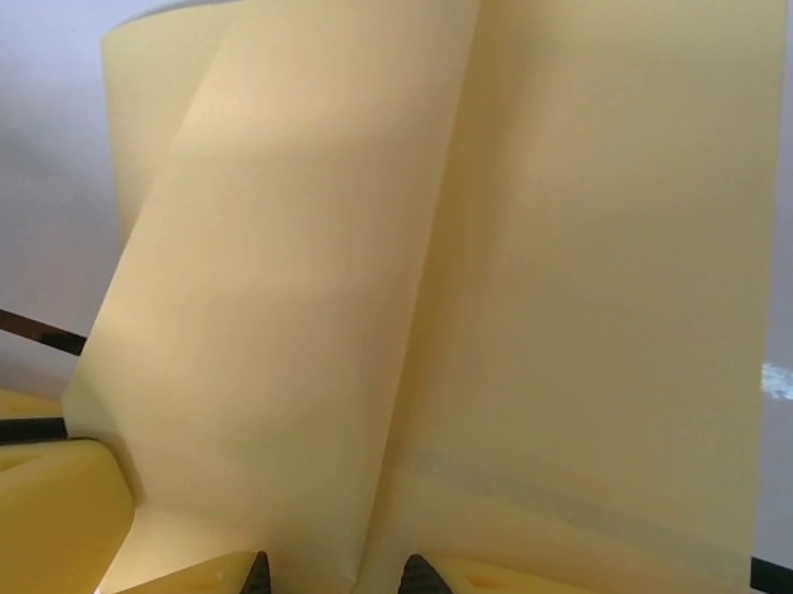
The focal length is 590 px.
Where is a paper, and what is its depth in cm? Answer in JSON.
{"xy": [575, 434], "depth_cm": 7.9}
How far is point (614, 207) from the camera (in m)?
0.073
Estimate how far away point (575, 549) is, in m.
0.081
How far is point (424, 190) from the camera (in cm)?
7.9
